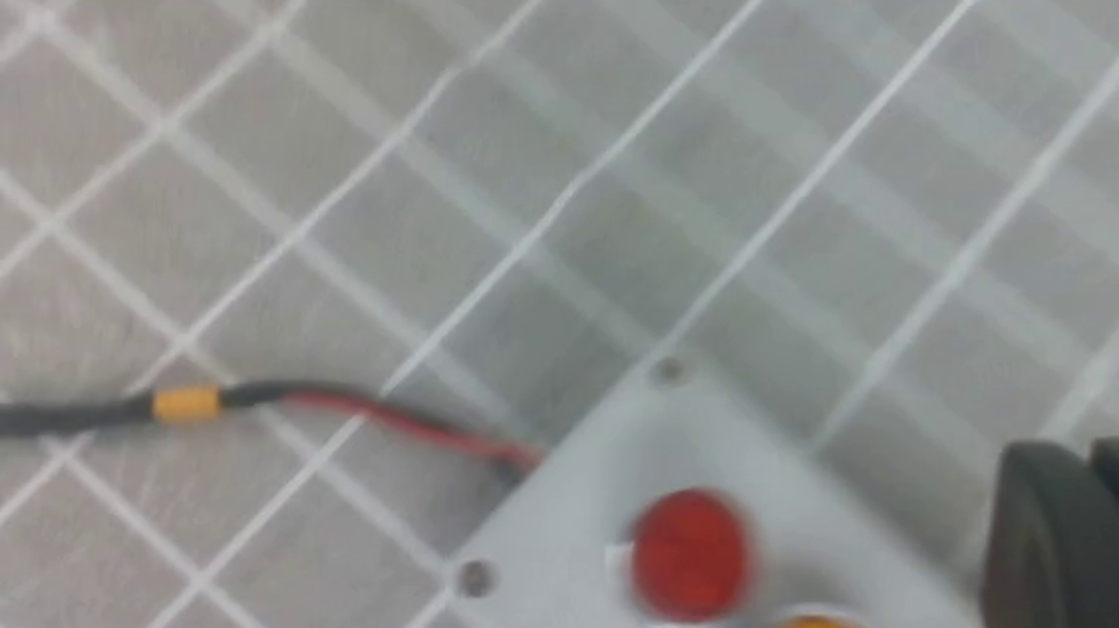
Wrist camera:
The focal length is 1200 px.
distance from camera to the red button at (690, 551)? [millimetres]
234 mm
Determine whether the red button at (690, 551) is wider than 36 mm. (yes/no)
no
